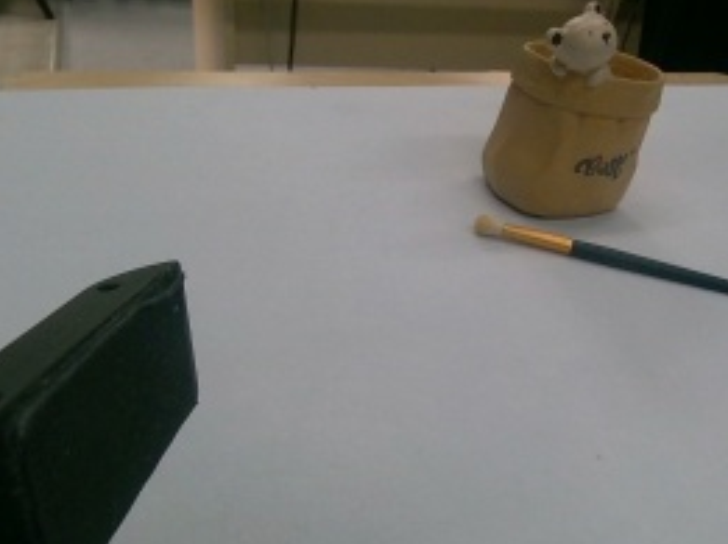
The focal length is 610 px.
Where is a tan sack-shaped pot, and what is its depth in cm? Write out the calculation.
Pixel: (570, 126)
Opposite edges: (504, 109), (636, 154)
Span in the image = √((636 − 504)² + (154 − 109)²) = 139 px
Physical span ≈ 7.4 cm
Distance from the camera = focal length × physical span ÷ span in the image = 610 × 7.4 ÷ 139 = 32.5 cm
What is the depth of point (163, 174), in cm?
30.4
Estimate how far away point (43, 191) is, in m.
0.274
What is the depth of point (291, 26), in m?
1.530
